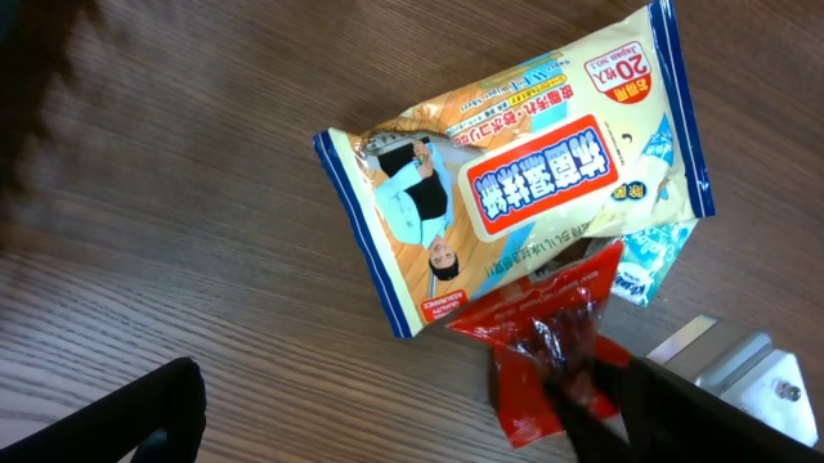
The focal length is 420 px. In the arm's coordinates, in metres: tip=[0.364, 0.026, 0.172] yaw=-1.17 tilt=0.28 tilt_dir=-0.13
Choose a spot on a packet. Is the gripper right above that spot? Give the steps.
Packet: pixel (545, 158)
Going straight down, the gripper lands at: (373, 236)
Gap right in the image ≈ 0.100 m
Gap up in the image ≈ 0.043 m
Image right, in the arm's axes = (cos(yaw), sin(yaw)) = (cos(-1.17), sin(-1.17)) = (0.390, -0.921)
Image up, in the arm's axes = (-sin(yaw), cos(yaw)) = (0.921, 0.390)
Move = gap right · image right + gap up · image up = 0.100 · (0.390, -0.921) + 0.043 · (0.921, 0.390) = (0.079, -0.075) m
Target = tip + move = (0.364, 0.026) + (0.079, -0.075) = (0.443, -0.049) m
Length of the move = √(0.079² + (-0.075)²) = 0.109 m
Lined up (within 0.02 m)? 0.109 ≥ 0.02, so no
